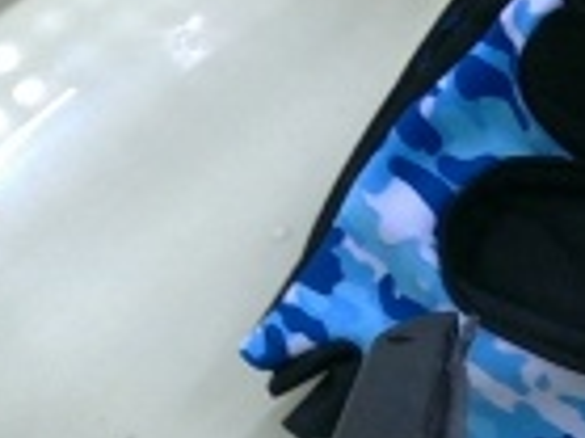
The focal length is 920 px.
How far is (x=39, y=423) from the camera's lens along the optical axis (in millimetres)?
227

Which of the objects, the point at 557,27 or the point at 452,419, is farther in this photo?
the point at 557,27

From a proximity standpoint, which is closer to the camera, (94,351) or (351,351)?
(351,351)

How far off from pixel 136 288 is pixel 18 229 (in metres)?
0.04

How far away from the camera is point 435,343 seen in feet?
0.31

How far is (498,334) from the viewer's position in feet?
0.56

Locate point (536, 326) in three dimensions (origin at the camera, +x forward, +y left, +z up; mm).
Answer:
(163, -44, -19)

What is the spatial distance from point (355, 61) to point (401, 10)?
0.070 ft

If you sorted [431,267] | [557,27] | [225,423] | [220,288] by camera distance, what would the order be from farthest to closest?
[220,288], [225,423], [431,267], [557,27]

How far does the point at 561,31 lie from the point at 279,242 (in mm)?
103

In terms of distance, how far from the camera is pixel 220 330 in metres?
0.23

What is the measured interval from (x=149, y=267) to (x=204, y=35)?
0.08 metres

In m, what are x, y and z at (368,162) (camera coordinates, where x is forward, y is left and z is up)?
(0.182, -0.015, 0.011)

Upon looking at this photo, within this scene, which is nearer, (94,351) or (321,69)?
(94,351)

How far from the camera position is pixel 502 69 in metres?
0.16

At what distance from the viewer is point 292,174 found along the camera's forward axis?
0.812 feet

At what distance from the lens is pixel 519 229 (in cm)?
16.9

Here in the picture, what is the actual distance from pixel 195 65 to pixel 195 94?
11 mm

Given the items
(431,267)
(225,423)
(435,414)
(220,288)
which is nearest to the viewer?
(435,414)

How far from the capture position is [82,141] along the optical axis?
0.27m

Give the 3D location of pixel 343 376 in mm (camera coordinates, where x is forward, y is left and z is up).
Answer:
(194, -11, -33)

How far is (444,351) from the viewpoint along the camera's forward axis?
0.09 metres

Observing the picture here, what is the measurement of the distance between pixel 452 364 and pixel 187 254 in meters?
0.16
